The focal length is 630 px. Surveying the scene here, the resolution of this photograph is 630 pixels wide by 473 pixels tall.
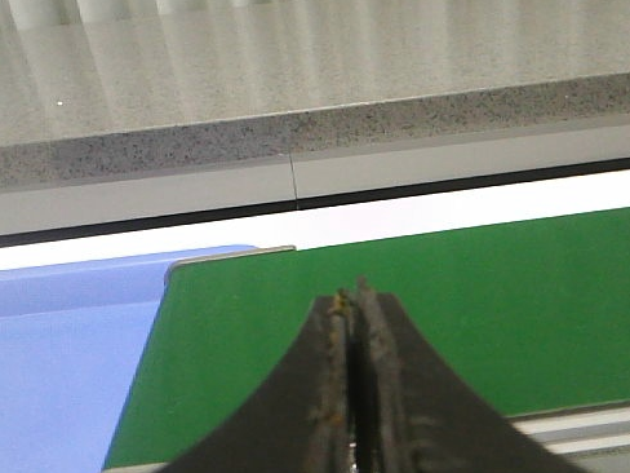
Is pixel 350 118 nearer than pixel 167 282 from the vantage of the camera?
No

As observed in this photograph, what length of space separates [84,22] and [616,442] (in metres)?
1.020

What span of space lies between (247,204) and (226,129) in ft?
0.254

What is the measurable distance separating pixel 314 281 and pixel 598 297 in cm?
14.6

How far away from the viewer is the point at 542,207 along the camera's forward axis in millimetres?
507

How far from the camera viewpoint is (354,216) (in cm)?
55.0

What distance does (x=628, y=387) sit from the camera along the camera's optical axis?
0.256 m

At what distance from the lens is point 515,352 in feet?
0.925

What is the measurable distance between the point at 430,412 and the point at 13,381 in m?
0.406

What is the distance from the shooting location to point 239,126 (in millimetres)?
537

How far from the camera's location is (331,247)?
37.9 cm

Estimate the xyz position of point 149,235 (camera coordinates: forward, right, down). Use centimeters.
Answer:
(57.3, -14.7, -0.1)

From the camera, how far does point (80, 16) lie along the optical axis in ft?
3.404

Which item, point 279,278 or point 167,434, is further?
point 279,278

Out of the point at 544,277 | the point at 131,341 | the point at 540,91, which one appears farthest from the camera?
the point at 540,91

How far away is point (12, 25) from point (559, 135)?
0.891 meters

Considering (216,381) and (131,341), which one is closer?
(216,381)

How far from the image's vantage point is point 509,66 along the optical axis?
1.849 feet

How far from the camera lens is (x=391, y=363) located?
0.295ft

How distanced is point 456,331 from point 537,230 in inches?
4.01

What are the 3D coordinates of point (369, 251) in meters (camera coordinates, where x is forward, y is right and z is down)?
(0.370, 0.032, 0.009)

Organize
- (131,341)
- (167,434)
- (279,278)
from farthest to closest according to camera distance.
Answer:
(131,341) > (279,278) > (167,434)

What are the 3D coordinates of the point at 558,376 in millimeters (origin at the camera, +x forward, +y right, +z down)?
(267, 102, 59)
